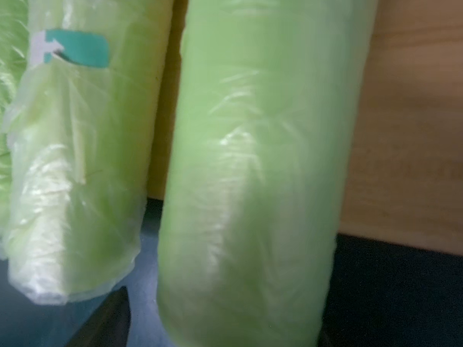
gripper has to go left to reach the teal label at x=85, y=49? Yes.
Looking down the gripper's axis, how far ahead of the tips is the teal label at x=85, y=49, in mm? Around 28 mm.
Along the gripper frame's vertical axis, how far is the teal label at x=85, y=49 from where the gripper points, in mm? 81 mm up.
